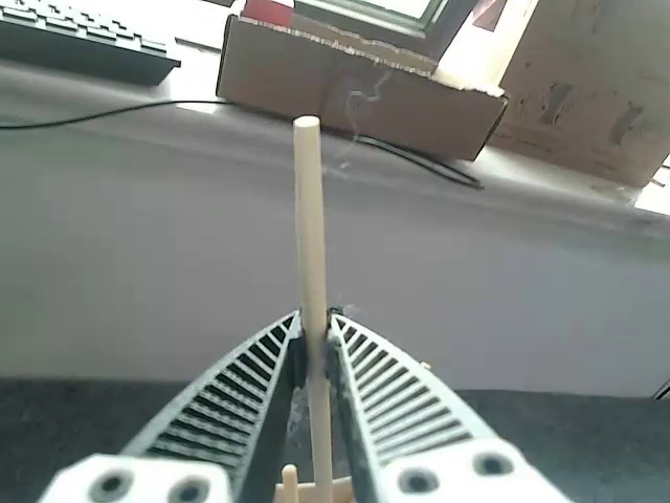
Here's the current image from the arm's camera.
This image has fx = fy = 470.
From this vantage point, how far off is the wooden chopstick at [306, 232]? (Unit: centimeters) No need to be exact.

The depth is 12 cm.

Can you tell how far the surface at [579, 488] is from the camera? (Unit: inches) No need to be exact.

The surface at [579, 488] sits about 18 in away.

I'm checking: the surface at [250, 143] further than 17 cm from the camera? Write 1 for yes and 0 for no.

1

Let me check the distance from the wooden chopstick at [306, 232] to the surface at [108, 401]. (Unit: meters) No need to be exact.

approx 0.36 m

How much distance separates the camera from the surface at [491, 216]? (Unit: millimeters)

394 mm, roughly.

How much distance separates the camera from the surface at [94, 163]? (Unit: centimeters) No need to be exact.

Looks like 31 cm.

